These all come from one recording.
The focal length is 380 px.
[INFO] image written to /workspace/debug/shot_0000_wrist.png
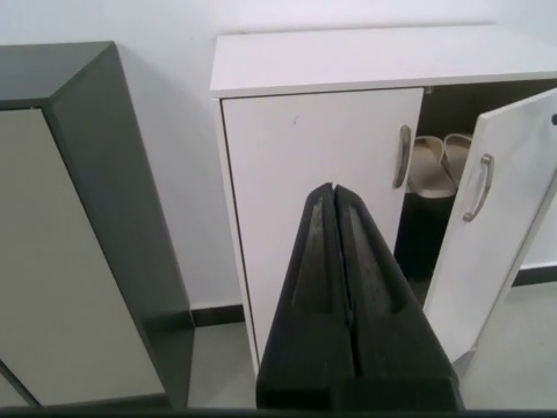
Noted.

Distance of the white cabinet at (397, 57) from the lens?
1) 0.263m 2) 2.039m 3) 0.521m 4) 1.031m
3

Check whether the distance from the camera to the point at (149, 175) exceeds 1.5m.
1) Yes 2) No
2

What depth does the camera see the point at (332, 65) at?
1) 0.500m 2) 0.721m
1

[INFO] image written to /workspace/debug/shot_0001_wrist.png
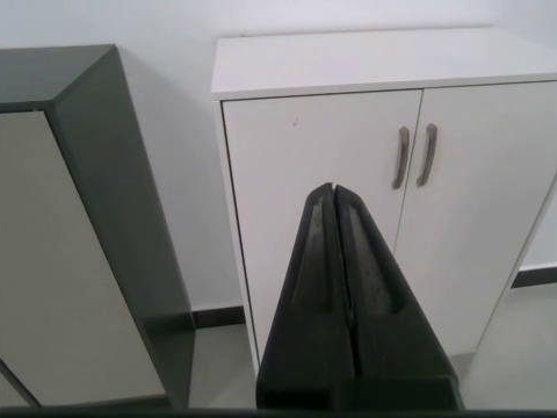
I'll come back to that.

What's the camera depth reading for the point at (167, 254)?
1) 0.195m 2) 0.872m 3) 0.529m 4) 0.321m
2

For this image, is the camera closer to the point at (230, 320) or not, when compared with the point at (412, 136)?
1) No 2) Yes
1

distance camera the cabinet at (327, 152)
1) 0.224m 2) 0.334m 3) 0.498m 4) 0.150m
3

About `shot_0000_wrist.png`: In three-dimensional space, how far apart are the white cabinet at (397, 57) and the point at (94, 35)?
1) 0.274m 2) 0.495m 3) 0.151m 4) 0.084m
2

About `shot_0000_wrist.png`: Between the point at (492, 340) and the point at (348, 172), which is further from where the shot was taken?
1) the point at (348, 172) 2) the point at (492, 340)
2

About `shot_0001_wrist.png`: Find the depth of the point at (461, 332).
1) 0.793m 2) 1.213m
1

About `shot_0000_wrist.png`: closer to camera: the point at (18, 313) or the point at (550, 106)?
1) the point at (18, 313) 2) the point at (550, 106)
2

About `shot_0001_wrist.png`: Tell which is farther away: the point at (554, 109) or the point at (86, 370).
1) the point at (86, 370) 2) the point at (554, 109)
1

